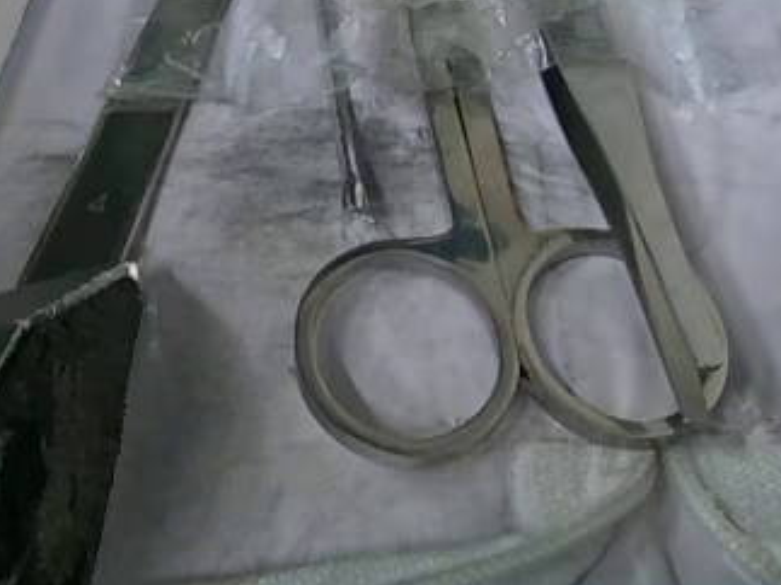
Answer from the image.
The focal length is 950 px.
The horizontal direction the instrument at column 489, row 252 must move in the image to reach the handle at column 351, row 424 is left.
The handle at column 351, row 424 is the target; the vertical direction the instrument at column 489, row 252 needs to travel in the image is down.
